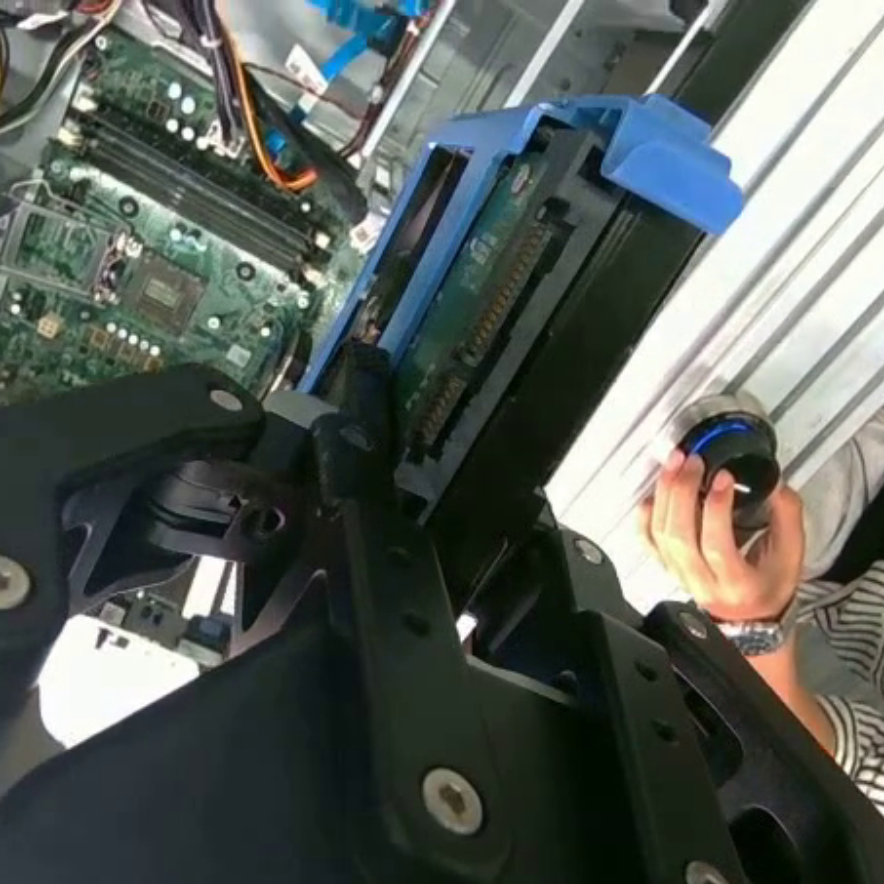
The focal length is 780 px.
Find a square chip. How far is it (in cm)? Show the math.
Position in the image: (162, 291)
Opposite edges: (131, 274), (191, 310)
Size in pixels = sqrt((191 - 131)^2 + (310 - 274)^2) = 70 px
Actual size ≈ 4.1 cm
Depth = focal length * actual size / size in pixels = 780 * 4.1 / 70 = 45.7 cm
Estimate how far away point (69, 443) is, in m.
0.087
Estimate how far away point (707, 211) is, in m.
0.103
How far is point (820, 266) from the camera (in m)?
0.475
